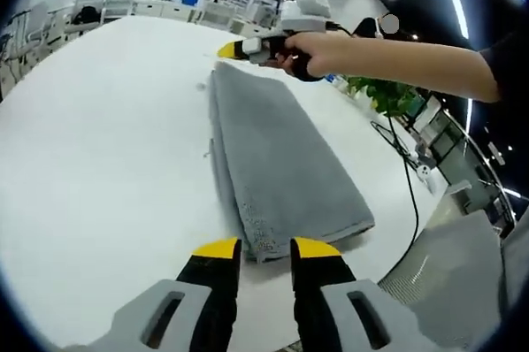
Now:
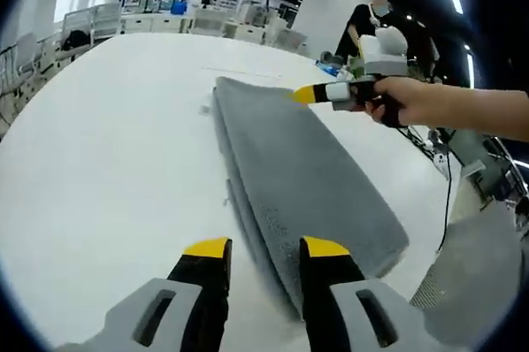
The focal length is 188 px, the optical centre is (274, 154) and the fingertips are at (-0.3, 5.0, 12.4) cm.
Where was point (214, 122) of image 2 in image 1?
[209, 100]
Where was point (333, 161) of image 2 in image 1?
[315, 153]
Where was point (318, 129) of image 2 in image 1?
[304, 123]
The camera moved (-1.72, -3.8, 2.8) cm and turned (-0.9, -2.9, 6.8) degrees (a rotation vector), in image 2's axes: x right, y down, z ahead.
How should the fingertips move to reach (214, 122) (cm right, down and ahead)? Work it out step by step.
Match in image 1: (209, 100)
Lens distortion: too large to triangulate
Estimated depth ~ 25.8 cm
Right of the camera ~ -8.6 cm
Down from the camera ~ -4.6 cm
Offset = (right, down, depth) - fingertips = (-8.6, -4.6, 25.8) - (-0.3, 5.0, 12.4) = (-8.3, -9.6, 13.4) cm
Would the fingertips close on that exact spot? no
